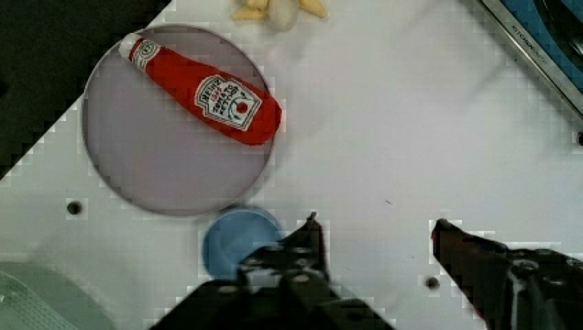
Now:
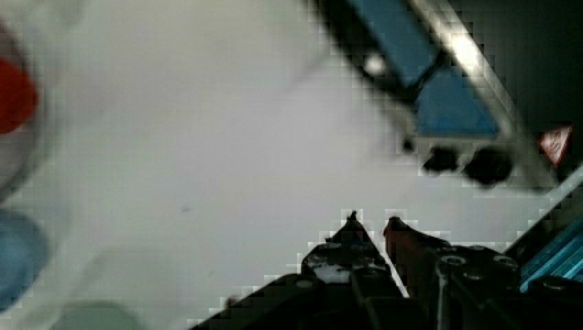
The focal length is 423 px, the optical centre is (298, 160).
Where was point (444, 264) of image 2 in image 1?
on the gripper
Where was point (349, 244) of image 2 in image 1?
on the gripper
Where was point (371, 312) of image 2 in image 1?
on the gripper
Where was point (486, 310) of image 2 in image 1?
on the gripper
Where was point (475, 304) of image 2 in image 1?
on the gripper
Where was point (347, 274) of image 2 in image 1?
on the gripper
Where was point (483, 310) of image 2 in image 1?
on the gripper
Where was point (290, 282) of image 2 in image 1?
on the gripper
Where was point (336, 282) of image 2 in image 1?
on the gripper
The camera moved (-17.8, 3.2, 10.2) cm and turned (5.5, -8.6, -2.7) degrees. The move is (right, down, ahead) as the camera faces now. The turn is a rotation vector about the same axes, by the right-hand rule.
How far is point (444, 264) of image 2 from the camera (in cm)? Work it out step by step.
Match in image 1: it moves with the camera, so can't triangulate
Estimated depth ≈ 12.2 cm
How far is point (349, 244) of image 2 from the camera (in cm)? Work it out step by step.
Match in image 1: it moves with the camera, so can't triangulate
Estimated depth ≈ 14.0 cm
